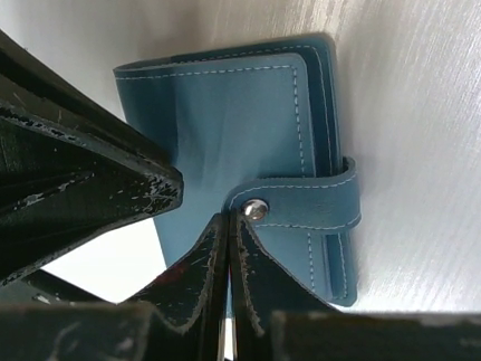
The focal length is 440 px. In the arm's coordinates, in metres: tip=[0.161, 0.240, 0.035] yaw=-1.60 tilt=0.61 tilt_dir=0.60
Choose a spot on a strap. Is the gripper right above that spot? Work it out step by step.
Strap: at (314, 203)
Spot straight below the gripper: (238, 211)
Error right in the picture ≈ 0.027 m
Error up in the picture ≈ 0.008 m
Picture right, in the arm's axes = (cos(yaw), sin(yaw)) = (cos(-1.60), sin(-1.60)) = (-0.029, -1.000)
Picture up, in the arm's axes = (-sin(yaw), cos(yaw)) = (1.000, -0.029)
Move = error right × picture right + error up × picture up = 0.027 × (-0.029, -1.000) + 0.008 × (1.000, -0.029) = (0.007, -0.027) m
New position = tip + move = (0.161, 0.240) + (0.007, -0.027) = (0.168, 0.213) m
Length of the move = √(0.007² + (-0.027)²) = 0.028 m
Lined up (within 0.02 m)? 0.028 ≥ 0.02, so no
